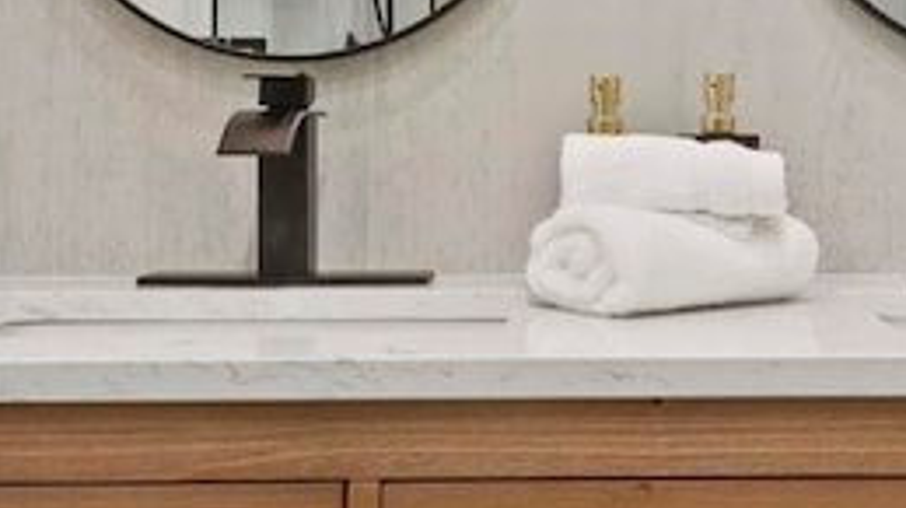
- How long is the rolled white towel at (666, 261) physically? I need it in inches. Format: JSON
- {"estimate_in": 8.9}
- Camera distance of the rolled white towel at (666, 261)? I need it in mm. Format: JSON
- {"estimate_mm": 1604}
